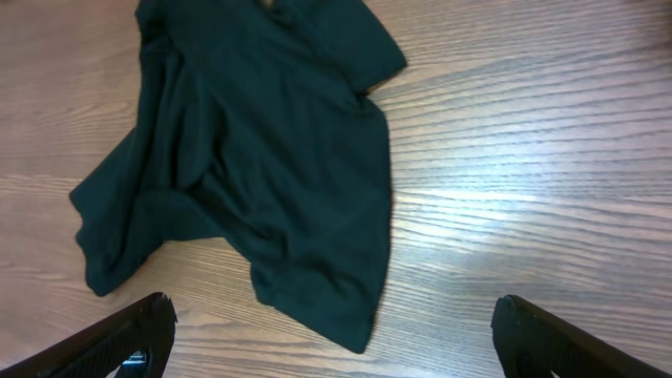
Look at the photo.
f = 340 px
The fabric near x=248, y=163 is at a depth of 0.398 meters.
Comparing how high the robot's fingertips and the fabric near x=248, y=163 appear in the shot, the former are lower.
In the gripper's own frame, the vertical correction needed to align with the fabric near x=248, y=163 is 0.068 meters down.
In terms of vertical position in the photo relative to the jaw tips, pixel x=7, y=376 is further down.
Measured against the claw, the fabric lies left.
